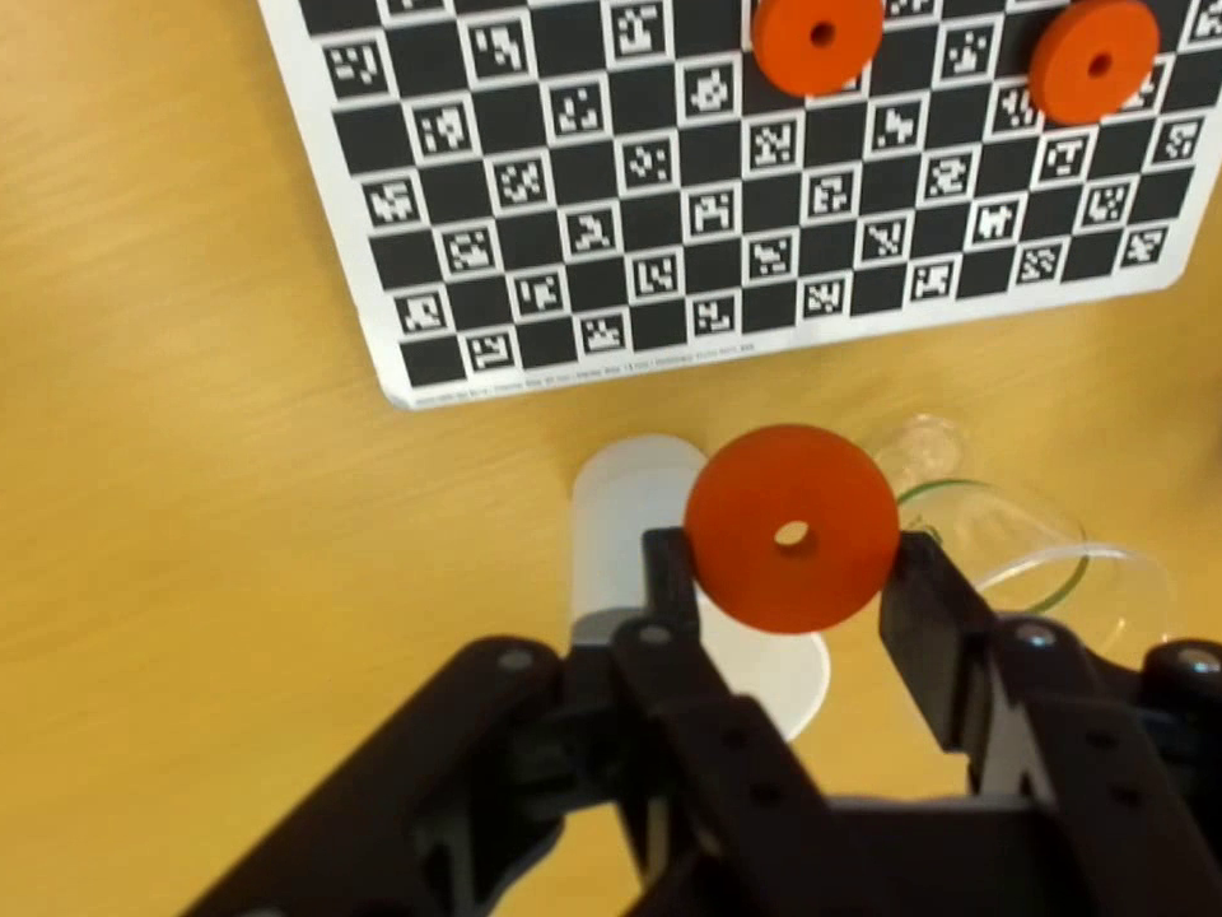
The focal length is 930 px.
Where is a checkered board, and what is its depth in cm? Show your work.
Position in the image: (614, 214)
Edge pixels: (323, 203), (1206, 203)
Apparent size = 1206 − 323 = 883 px
True size ≈ 30.2 cm
Depth = focal length × true size ÷ apparent size = 930 × 30.2 ÷ 883 = 31.8 cm
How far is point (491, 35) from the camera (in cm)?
26.0
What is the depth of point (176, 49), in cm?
26.5
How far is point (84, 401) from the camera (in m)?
0.325
